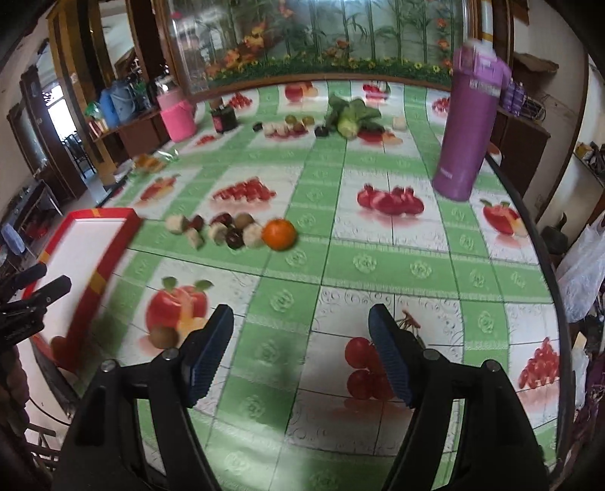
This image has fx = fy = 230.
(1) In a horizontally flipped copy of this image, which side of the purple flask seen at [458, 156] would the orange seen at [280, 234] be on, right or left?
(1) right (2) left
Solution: (1) right
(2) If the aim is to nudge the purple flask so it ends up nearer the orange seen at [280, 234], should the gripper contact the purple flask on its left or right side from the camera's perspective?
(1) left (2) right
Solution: (2) right
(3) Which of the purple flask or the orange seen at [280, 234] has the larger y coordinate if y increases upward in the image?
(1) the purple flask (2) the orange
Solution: (1) the purple flask
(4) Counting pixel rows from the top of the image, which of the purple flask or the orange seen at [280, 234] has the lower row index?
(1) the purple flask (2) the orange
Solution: (1) the purple flask
